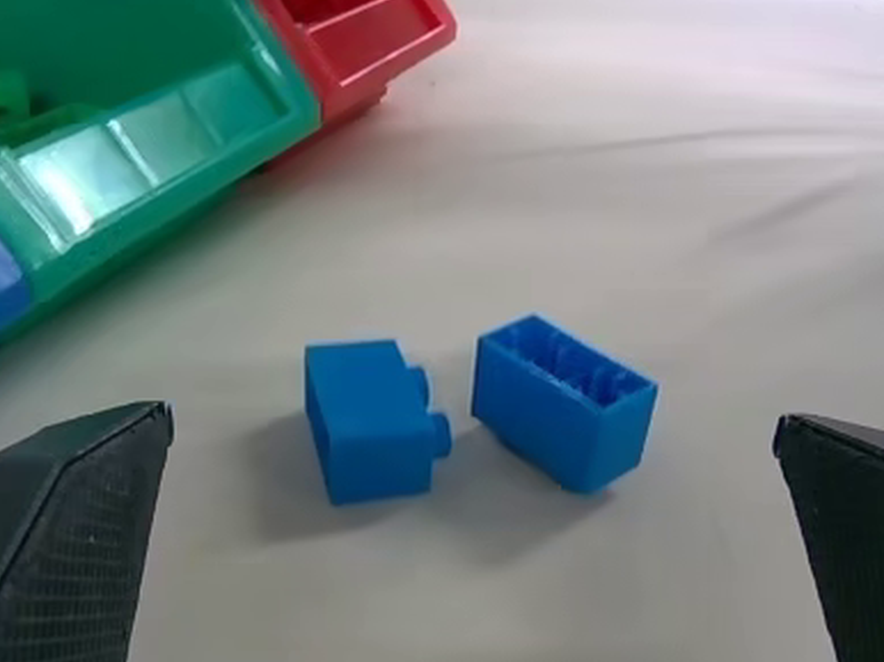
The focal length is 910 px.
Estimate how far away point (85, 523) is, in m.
0.08
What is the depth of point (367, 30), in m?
0.31
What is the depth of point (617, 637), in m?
0.15
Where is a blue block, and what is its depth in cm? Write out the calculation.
Location: (569, 408)
Endpoints: (476, 358), (639, 452)
Size in the image = √((639 − 476)² + (452 − 358)²) = 188 px
Physical size ≈ 3.6 cm
Depth = focal length × physical size / size in the image = 910 × 3.6 / 188 = 17.4 cm
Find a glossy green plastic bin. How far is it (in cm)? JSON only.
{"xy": [60, 88], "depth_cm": 28.6}
